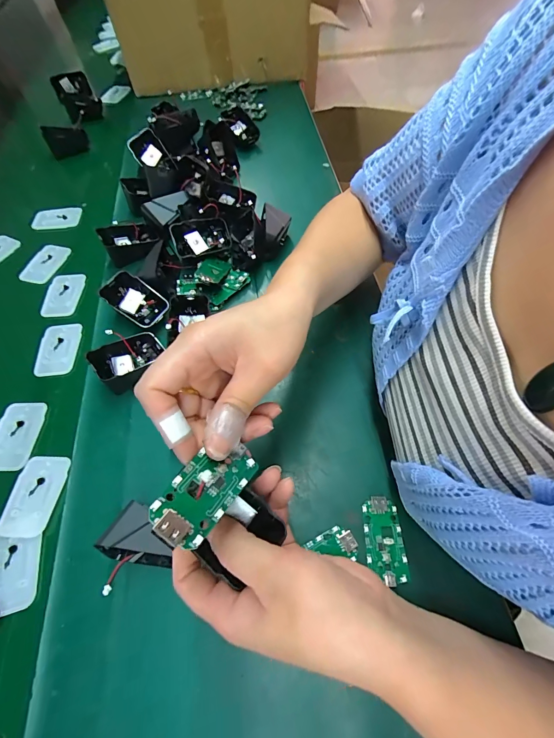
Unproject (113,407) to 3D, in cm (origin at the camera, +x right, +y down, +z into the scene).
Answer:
(-16.7, 3.9, 33.4)

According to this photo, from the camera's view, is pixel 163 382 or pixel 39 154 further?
pixel 39 154

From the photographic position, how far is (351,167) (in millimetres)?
1043

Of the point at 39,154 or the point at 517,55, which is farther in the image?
the point at 39,154

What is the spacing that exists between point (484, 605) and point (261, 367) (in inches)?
9.25

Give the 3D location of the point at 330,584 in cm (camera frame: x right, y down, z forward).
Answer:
(2.5, 10.3, 15.6)

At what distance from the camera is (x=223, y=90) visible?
66.5 centimetres

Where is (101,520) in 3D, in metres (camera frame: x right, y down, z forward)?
(-0.151, 0.130, 0.280)

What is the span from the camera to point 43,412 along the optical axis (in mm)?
341

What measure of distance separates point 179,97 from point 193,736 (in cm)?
91.1

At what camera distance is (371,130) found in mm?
1025

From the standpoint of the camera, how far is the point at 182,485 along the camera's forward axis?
0.162 m

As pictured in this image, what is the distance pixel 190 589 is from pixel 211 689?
4.81 inches

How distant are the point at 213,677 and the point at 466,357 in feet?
0.933

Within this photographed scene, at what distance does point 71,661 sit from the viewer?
238 millimetres

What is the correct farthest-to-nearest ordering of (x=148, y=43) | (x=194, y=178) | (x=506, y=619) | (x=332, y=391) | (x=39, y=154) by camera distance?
(x=148, y=43) → (x=39, y=154) → (x=194, y=178) → (x=332, y=391) → (x=506, y=619)

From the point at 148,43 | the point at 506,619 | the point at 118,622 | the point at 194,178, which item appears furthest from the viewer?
the point at 148,43

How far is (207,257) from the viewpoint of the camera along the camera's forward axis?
415mm

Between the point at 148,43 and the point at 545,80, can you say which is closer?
the point at 545,80

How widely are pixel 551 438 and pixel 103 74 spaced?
3.867 feet

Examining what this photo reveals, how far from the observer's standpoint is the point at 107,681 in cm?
23.4

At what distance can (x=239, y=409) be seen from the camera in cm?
18.2

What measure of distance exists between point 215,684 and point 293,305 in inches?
10.81
